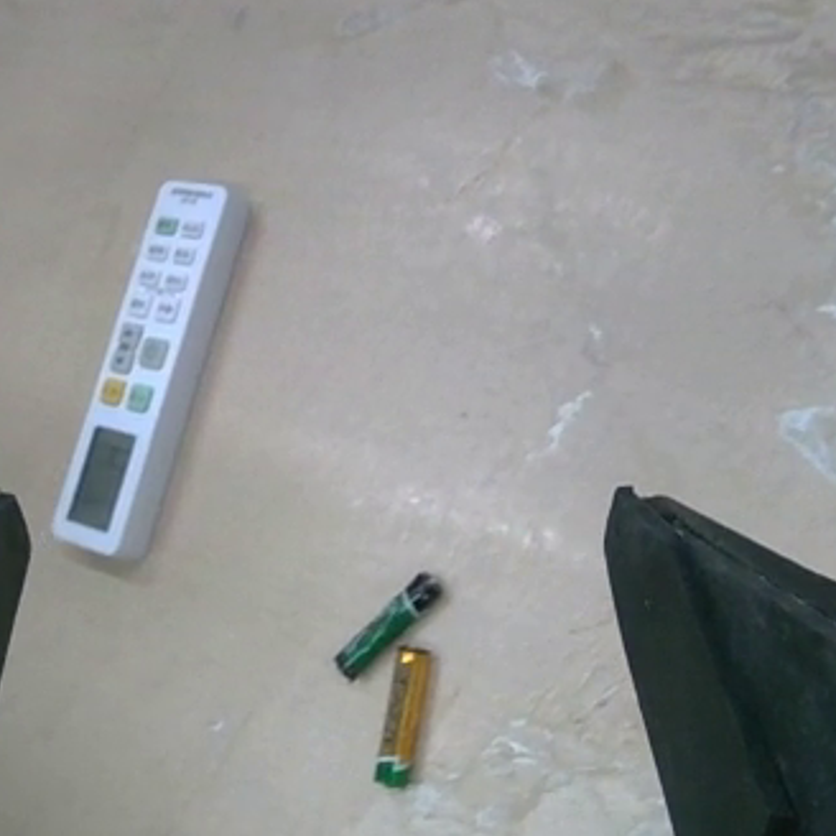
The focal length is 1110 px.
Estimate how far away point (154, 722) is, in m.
0.402
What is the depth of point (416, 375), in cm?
39.7
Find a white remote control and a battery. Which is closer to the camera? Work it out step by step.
White remote control: at (200, 217), depth ≈ 44.2 cm
Battery: at (409, 676), depth ≈ 35.6 cm
Compare the depths: 35.6 < 44.2
Closer to the camera: battery
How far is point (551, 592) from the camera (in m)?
0.350
